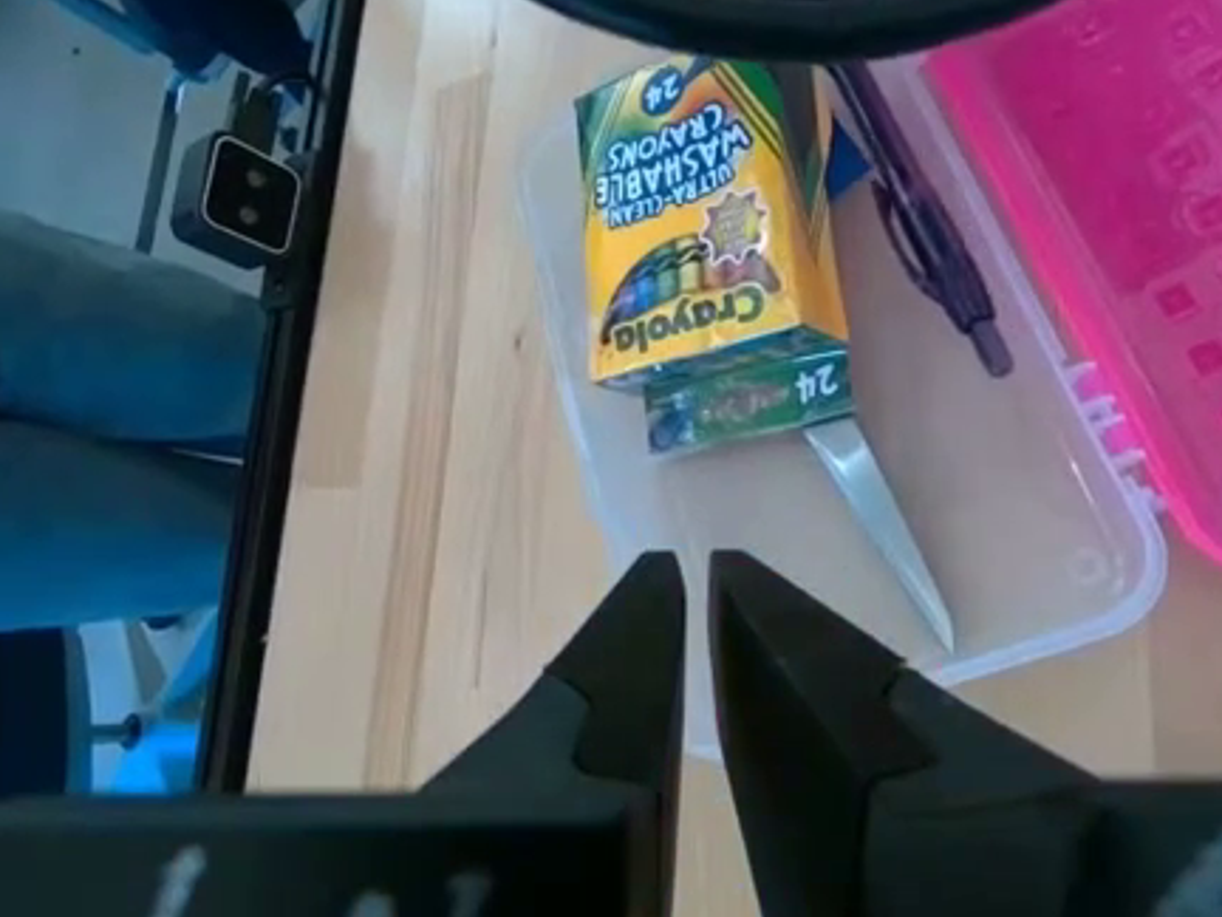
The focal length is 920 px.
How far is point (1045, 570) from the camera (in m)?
0.235
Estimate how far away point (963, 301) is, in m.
0.256
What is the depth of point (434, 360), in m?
0.370
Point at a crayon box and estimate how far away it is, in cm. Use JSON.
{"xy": [702, 131], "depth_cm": 26.5}
